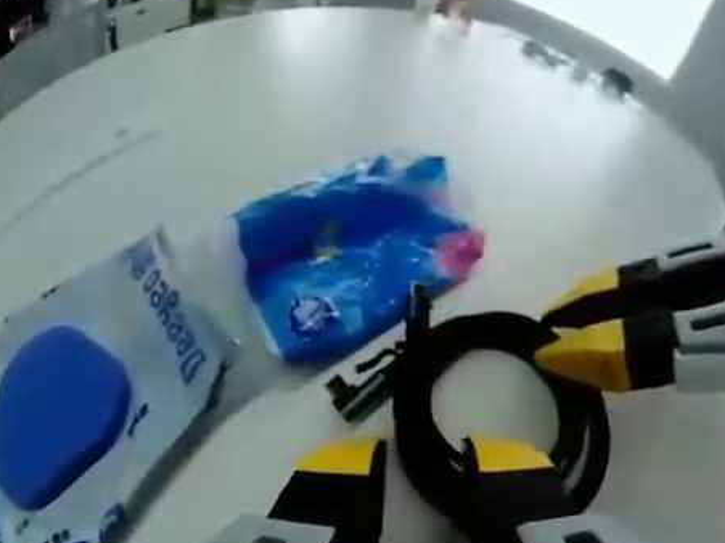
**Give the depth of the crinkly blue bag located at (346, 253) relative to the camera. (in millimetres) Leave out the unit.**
170

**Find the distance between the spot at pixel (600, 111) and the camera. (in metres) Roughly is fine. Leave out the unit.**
0.54

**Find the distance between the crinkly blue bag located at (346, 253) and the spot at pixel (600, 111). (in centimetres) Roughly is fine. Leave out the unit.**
71

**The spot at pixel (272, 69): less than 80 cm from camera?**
Yes.

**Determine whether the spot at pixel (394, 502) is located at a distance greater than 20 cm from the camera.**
No.

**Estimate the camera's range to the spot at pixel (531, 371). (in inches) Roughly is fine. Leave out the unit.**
6

